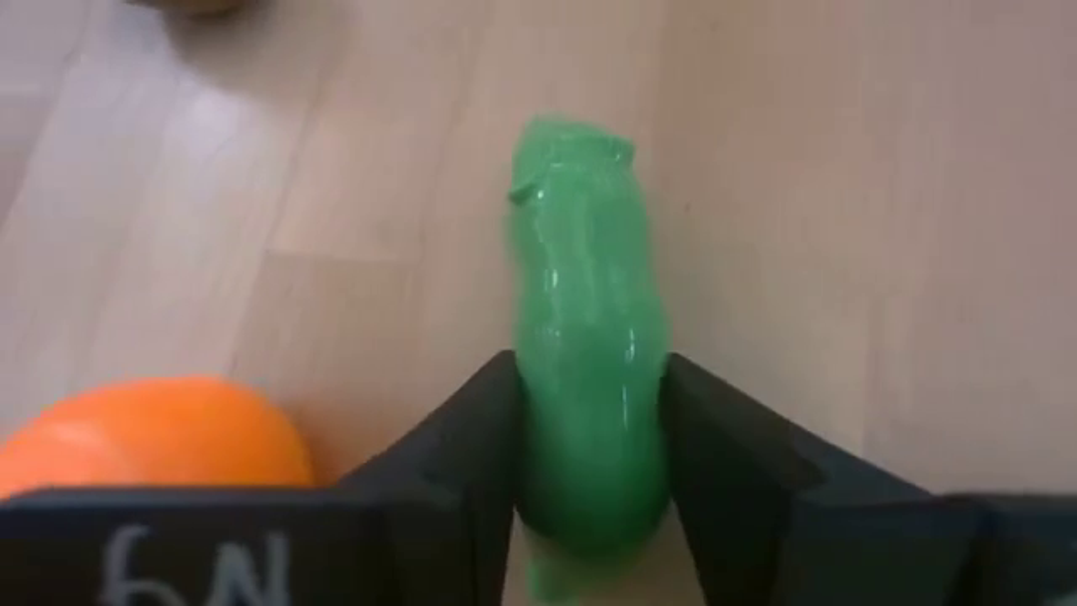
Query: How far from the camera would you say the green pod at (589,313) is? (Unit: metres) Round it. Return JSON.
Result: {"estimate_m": 0.10}
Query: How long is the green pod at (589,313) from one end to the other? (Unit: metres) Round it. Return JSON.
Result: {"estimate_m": 0.08}
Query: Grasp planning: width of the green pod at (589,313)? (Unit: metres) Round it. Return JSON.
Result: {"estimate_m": 0.03}
